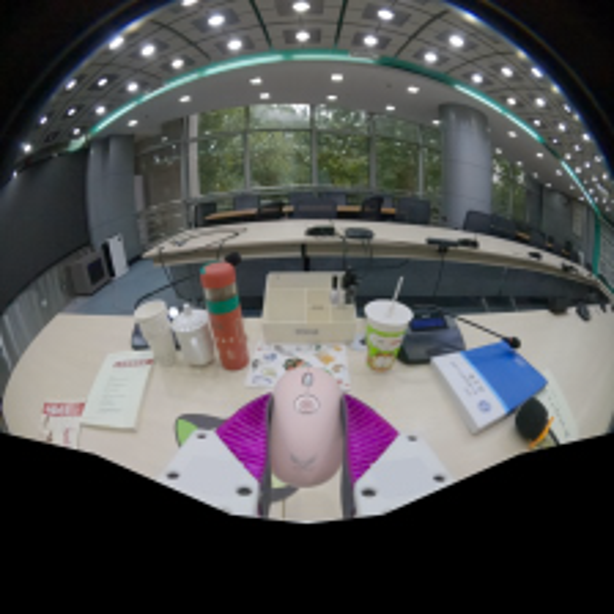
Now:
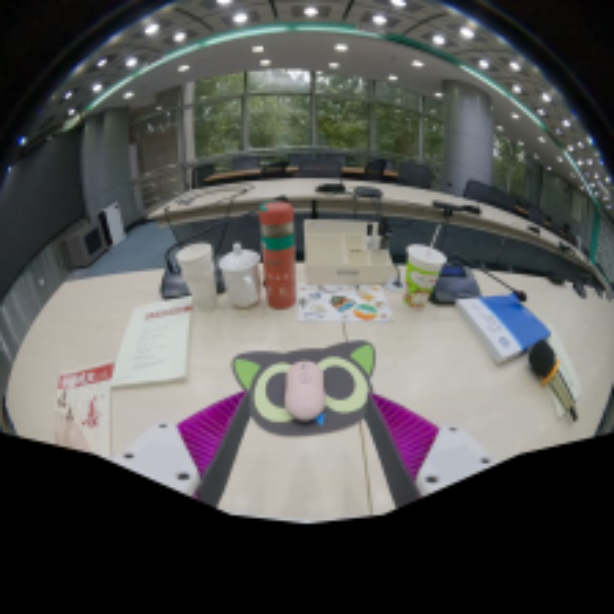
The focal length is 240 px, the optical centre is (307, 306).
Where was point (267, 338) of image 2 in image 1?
[211, 401]
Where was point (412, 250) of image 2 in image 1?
[370, 310]
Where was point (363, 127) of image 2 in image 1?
[365, 163]
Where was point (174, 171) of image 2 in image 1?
[178, 206]
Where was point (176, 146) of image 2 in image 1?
[180, 181]
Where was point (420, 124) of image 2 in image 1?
[420, 156]
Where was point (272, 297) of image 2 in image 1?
[223, 358]
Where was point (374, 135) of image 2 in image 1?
[374, 170]
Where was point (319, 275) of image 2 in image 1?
[277, 334]
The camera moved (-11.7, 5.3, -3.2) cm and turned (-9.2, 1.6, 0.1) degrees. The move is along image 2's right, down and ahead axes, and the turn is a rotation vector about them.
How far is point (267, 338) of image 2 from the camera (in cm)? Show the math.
Match in image 1: (211, 401)
Lens distortion: too large to triangulate
Depth ≈ 45.6 cm
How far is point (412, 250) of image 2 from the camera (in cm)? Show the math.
Match in image 1: (370, 310)
Lens distortion: too large to triangulate
Depth ≈ 47.0 cm
